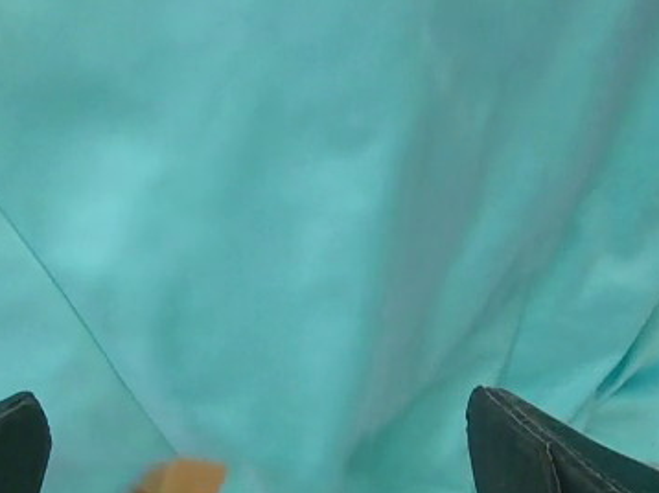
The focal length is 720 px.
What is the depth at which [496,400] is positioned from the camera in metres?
0.135

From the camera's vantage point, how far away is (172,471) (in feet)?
1.573

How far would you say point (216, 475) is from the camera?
47.4cm

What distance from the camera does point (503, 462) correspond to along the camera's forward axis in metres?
0.126

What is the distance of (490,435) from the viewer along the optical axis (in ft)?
0.440

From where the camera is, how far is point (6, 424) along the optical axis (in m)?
0.121
